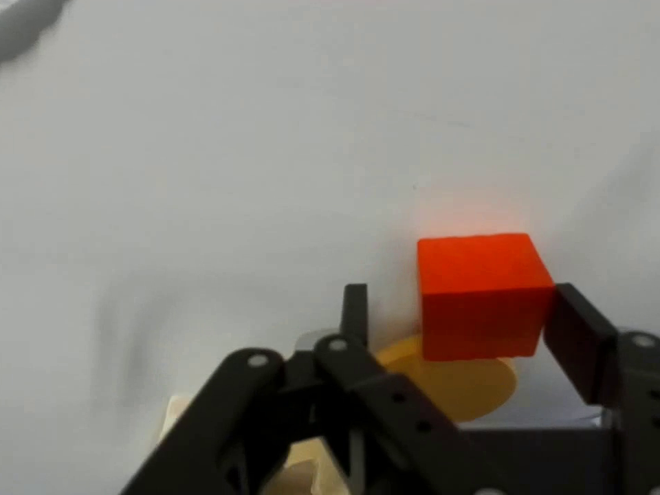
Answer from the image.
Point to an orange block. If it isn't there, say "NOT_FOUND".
x=485, y=296
